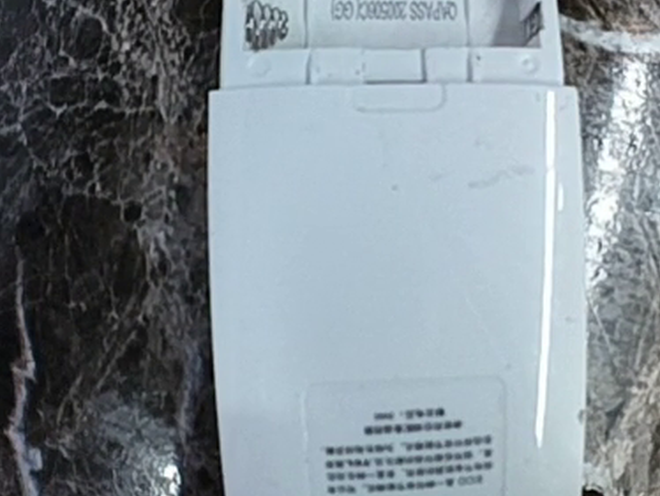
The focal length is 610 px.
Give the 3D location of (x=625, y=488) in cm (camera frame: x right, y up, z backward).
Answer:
(5.6, -4.8, -10.3)

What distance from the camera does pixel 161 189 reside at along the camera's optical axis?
0.332 feet

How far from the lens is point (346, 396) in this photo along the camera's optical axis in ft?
0.272

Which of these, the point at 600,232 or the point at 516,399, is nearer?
the point at 516,399

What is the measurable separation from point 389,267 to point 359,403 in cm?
1.9

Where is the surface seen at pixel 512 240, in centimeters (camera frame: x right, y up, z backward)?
(2.5, 0.1, -8.2)

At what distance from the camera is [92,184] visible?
0.331 feet

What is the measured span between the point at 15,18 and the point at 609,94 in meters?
0.115

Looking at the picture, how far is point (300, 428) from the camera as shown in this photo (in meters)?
0.083

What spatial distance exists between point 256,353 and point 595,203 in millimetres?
65

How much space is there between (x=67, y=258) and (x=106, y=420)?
0.096 feet

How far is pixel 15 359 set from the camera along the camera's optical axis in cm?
10.1

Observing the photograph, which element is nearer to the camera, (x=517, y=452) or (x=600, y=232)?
(x=517, y=452)

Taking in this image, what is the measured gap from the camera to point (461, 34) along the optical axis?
9.3 cm

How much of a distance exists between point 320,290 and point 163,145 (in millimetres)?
40

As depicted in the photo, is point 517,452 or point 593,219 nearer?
point 517,452

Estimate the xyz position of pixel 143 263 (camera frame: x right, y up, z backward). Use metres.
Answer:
(-0.032, -0.003, -0.101)

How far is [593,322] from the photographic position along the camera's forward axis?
0.102 metres

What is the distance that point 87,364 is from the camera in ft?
0.332

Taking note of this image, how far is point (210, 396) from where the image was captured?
0.333ft

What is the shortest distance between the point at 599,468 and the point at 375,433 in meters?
0.051
